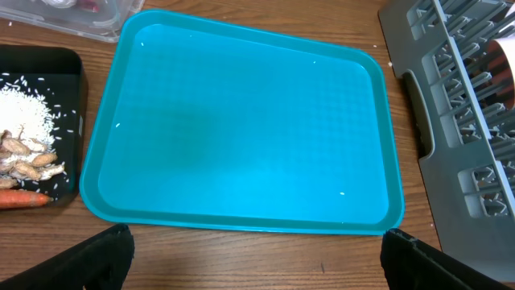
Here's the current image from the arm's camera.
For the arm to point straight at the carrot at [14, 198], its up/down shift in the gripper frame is 3.4 in down.
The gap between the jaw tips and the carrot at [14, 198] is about 11.2 in.
